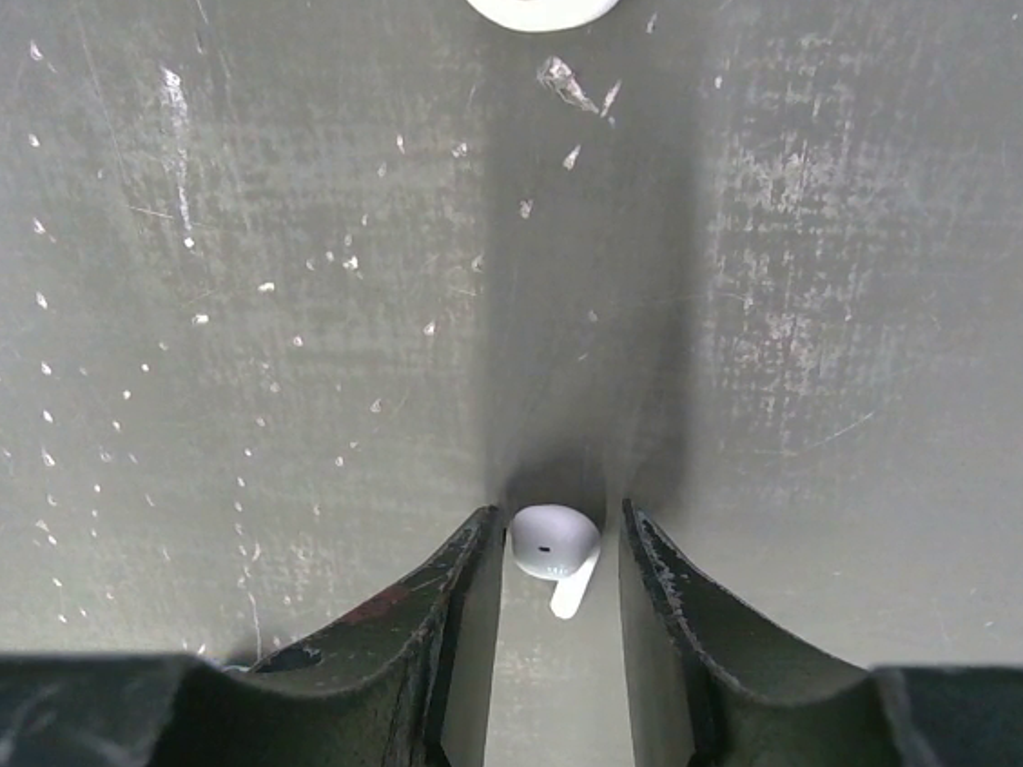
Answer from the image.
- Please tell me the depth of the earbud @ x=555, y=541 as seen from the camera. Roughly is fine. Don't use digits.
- Fifteen centimetres.
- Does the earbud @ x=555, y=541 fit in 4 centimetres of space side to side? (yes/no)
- Yes.
